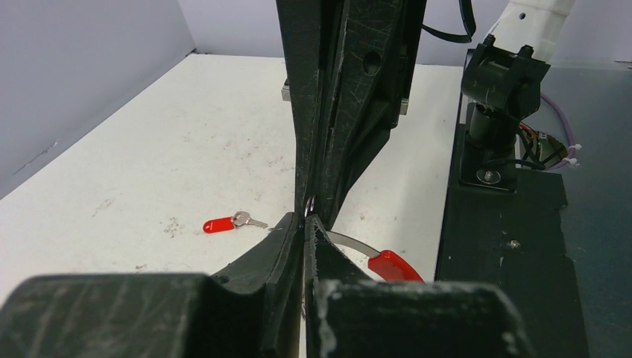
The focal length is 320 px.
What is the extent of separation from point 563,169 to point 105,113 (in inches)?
34.21

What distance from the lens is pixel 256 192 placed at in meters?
0.483

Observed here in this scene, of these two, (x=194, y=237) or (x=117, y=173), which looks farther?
(x=117, y=173)

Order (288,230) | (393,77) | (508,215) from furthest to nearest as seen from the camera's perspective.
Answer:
(508,215)
(393,77)
(288,230)

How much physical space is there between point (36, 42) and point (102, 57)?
128 mm

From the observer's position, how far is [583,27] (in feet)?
1.929

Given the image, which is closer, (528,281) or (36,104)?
(528,281)

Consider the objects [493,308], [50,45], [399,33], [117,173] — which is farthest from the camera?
[50,45]

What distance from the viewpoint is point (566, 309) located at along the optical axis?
31.5 centimetres

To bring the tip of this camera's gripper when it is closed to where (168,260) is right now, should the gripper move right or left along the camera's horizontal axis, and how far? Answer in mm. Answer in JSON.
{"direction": "left", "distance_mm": 185}

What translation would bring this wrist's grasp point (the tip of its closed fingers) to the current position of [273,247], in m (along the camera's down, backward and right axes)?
(0.003, 0.050, -0.007)

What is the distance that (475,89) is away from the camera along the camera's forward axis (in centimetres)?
40.8

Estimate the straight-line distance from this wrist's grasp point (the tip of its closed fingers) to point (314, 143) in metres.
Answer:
0.036

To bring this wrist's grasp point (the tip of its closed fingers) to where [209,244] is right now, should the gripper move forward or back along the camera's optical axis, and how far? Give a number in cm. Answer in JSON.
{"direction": "forward", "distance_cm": 27.6}

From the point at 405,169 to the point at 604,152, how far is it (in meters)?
0.278

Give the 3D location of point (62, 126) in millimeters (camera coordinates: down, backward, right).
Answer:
(-117, -658, -520)

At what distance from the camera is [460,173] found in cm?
45.0

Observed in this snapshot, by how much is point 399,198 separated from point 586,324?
228 mm

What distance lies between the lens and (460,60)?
0.704 m

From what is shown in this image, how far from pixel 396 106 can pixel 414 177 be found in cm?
29.6

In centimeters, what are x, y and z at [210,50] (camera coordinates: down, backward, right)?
(-38.6, -93.3, -30.2)

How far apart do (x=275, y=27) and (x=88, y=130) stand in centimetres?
49.0

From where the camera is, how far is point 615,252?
348mm

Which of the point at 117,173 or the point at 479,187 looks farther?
the point at 117,173

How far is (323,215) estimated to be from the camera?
15.3 cm

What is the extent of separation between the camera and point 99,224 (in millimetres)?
477

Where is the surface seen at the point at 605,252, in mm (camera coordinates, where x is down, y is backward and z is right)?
(76, -349, 319)
